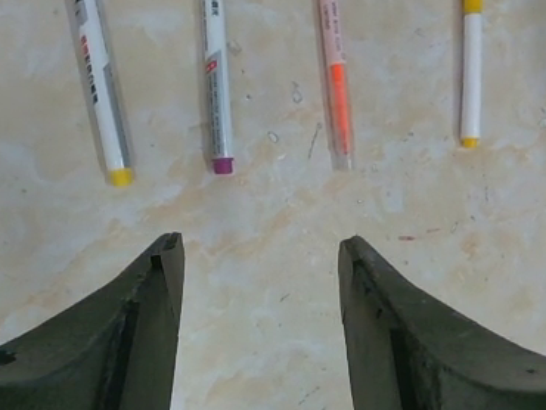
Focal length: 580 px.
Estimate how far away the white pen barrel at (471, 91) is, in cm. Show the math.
Actual span ~ 6.7 cm
Edges: (470, 138), (474, 14)
Span in the image = sqrt((474 - 470)**2 + (138 - 14)**2) = 124 px
Depth = focal length * actual span / span in the image = 580 * 6.7 / 124 = 31.3 cm
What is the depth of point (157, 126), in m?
0.270
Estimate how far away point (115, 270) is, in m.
0.265
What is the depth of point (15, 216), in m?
0.252
